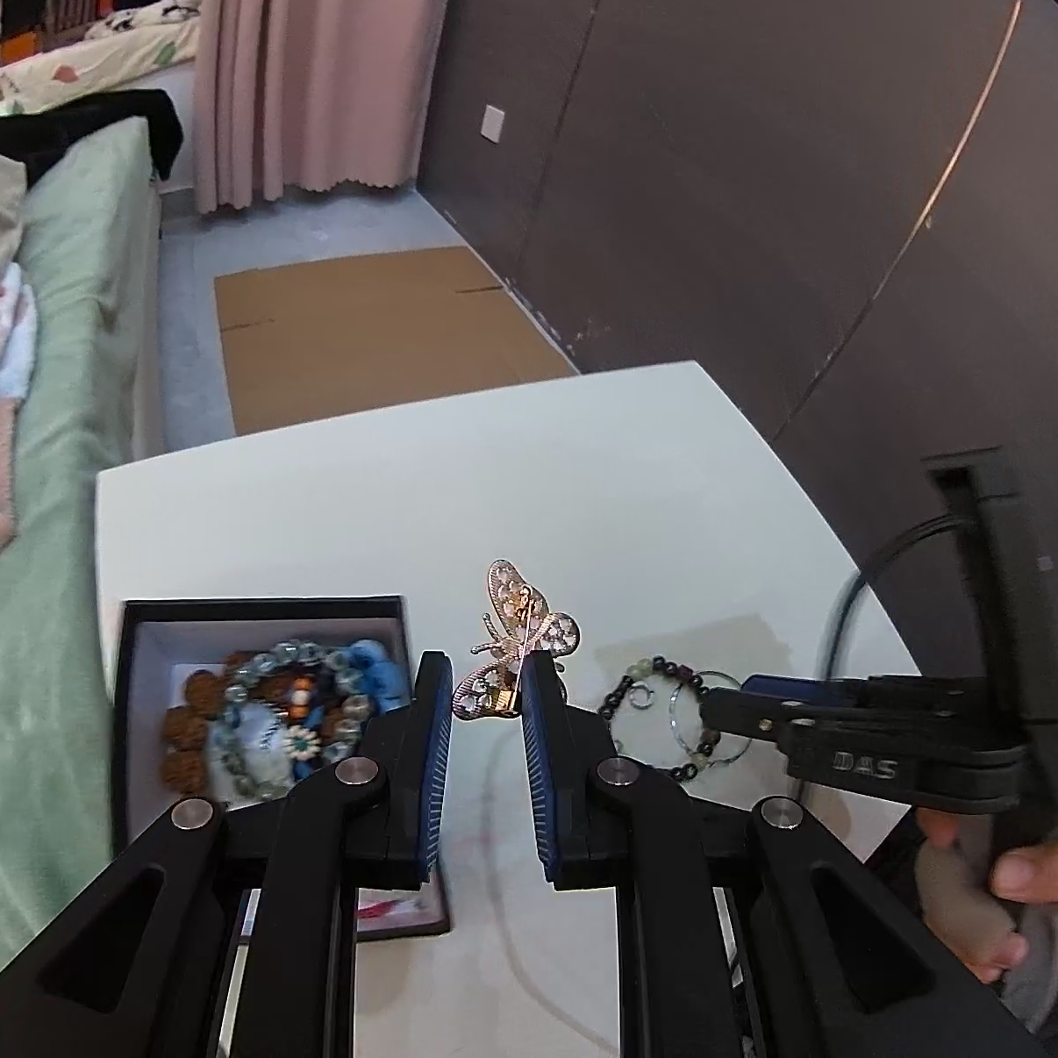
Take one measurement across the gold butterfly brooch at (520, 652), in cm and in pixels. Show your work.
Real size: about 3.5 cm
Endpoints: (503, 718), (538, 589)
Size in the image = sqrt((538 - 503)^2 + (718 - 589)^2) = 134 px
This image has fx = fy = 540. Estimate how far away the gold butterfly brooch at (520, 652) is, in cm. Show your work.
Distance = focal length * real size / size in the image = 540 * 3.5 / 134 = 14.1 cm
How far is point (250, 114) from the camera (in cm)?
101.4
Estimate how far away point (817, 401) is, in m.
0.630
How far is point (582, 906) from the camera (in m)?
0.182
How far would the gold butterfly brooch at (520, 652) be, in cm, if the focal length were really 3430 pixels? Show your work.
Distance = focal length * real size / size in the image = 3430 * 3.5 / 134 = 89.6 cm
